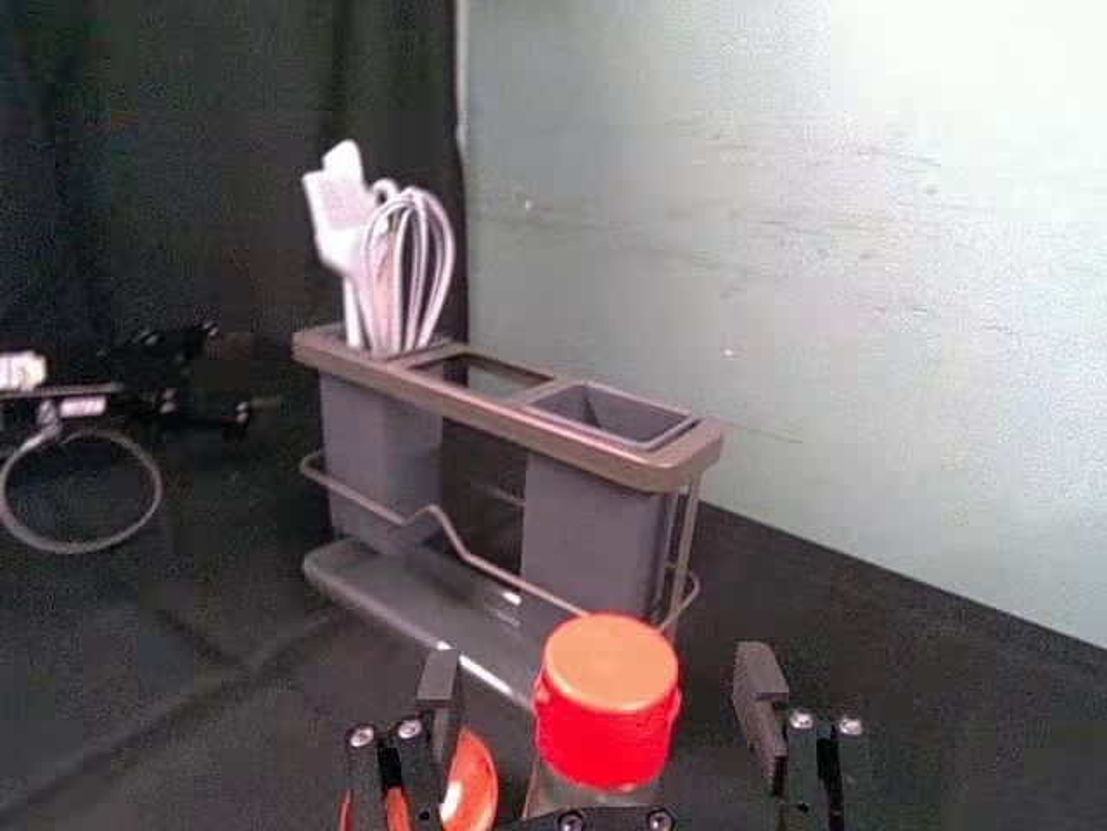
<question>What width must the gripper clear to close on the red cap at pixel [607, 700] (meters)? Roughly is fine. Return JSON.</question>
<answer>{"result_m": 0.03}</answer>
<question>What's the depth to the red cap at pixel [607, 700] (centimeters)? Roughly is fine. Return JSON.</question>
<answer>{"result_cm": 13}</answer>
